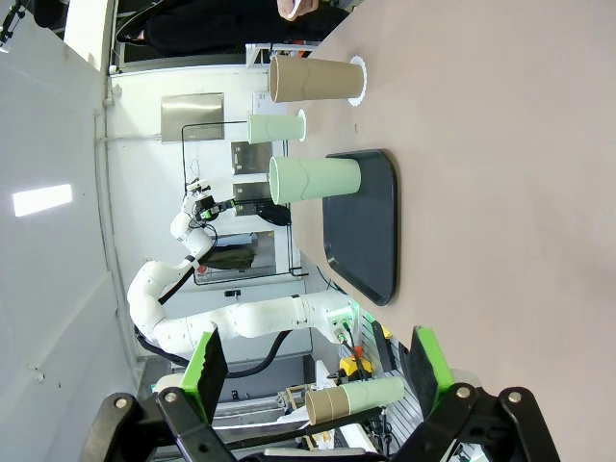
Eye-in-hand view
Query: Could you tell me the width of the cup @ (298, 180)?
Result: 6.9 cm
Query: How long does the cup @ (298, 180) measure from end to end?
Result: 17.0 cm
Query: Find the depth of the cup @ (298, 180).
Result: 58.9 cm
